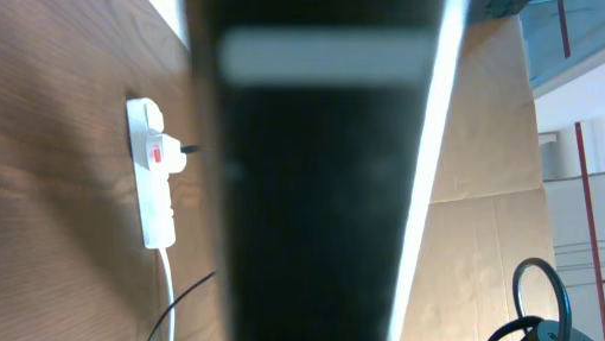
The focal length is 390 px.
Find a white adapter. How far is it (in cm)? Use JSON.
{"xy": [157, 155], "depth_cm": 50.6}
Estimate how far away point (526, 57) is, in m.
0.909
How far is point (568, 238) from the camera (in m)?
3.001
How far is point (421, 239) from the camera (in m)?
0.931
